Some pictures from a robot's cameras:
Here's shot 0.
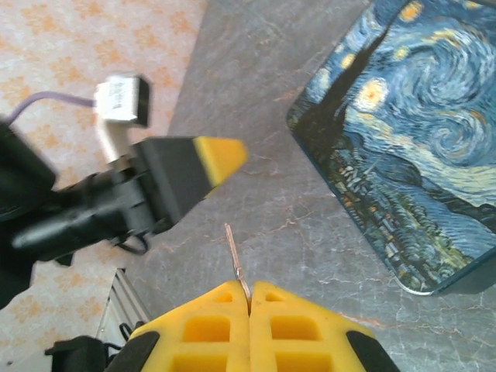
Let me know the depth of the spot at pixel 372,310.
23.7 cm
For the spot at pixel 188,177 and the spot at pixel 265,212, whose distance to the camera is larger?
The spot at pixel 265,212
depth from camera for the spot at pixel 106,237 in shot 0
25.6 cm
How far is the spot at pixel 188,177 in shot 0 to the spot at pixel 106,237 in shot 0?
11.1 cm
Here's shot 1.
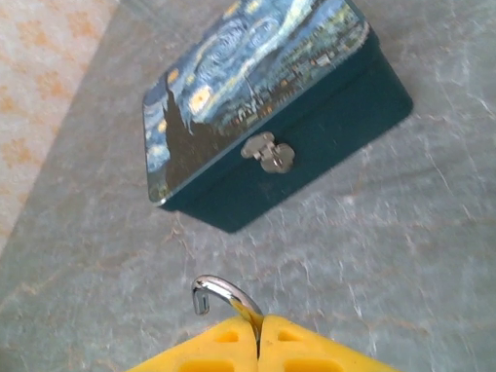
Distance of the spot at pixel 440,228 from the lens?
20.1 cm
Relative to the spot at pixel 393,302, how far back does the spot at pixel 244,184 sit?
5.2 cm
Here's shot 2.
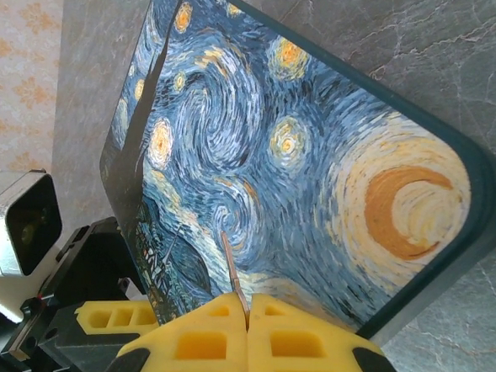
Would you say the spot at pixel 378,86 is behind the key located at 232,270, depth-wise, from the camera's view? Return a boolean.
False
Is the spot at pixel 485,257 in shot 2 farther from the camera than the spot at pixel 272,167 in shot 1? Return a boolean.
False
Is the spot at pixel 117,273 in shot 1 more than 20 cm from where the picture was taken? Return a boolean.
True
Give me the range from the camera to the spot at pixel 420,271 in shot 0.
15.0 cm
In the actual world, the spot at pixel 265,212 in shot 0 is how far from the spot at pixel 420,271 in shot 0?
22.4 cm
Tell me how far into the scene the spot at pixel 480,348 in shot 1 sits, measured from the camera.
16.9 cm
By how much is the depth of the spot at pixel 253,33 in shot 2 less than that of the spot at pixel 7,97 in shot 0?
45.3 cm
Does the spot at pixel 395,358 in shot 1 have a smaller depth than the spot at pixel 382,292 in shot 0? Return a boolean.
True
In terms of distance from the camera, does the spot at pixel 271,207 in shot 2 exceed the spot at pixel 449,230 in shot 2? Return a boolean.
True
